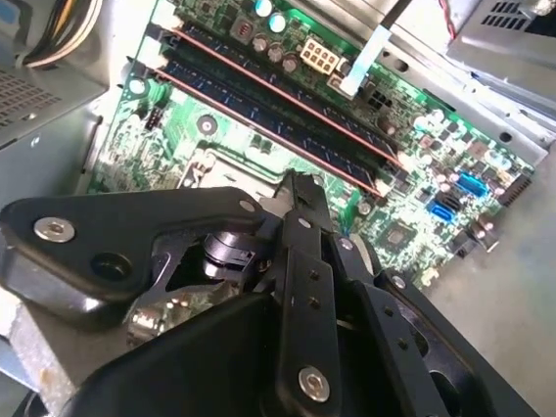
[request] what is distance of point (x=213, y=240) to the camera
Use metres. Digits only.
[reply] 0.105
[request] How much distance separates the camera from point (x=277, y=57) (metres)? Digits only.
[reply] 0.200
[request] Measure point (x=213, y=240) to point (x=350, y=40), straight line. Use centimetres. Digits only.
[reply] 15.9
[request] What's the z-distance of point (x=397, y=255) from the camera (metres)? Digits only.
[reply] 0.277
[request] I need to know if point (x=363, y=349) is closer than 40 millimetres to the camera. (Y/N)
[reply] N
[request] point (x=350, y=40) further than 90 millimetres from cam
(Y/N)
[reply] Y
